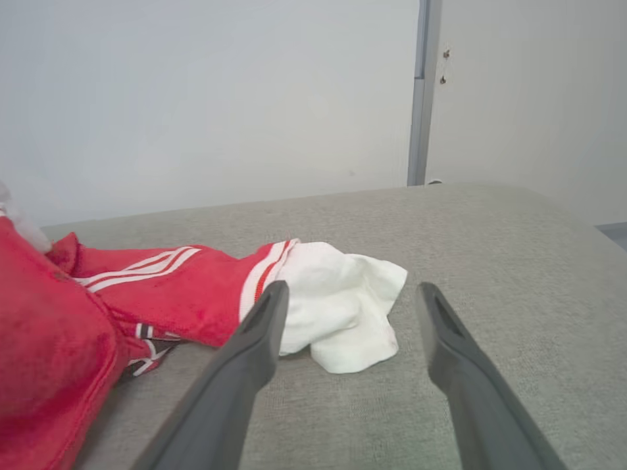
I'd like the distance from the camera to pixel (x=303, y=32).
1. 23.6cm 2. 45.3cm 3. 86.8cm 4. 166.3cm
2. 45.3cm
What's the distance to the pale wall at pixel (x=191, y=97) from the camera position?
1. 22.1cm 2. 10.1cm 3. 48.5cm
3. 48.5cm
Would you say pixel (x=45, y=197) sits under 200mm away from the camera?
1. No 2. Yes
1. No
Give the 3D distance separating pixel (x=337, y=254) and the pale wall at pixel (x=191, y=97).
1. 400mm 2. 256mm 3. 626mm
1. 400mm
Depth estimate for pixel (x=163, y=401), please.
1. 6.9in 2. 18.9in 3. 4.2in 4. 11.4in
1. 6.9in
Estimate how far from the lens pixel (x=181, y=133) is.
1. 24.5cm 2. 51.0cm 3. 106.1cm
2. 51.0cm
